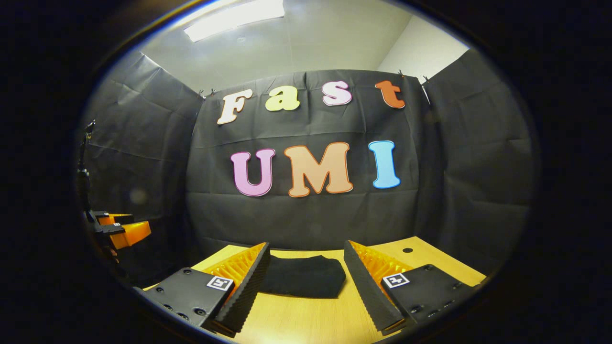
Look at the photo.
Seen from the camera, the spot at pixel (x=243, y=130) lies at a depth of 35.2 inches.
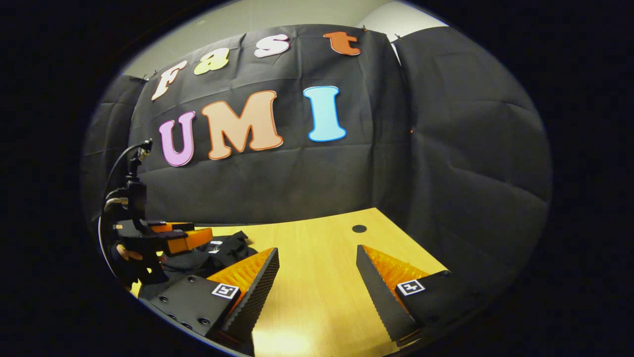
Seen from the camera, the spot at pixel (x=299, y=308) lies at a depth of 9.6 inches.
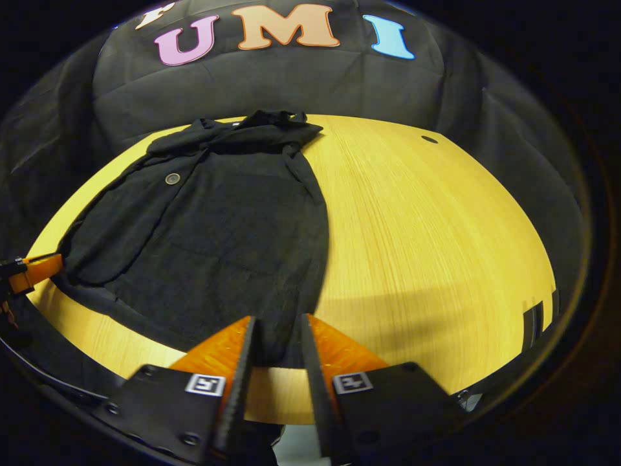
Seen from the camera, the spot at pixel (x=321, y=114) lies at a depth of 26.4 inches.
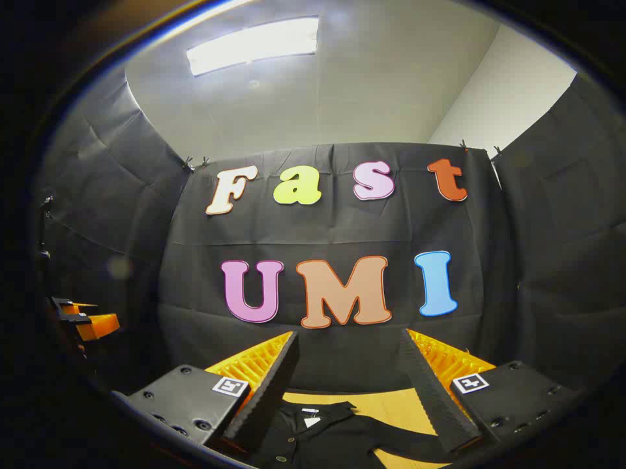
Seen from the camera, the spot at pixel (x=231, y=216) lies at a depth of 38.9 inches.
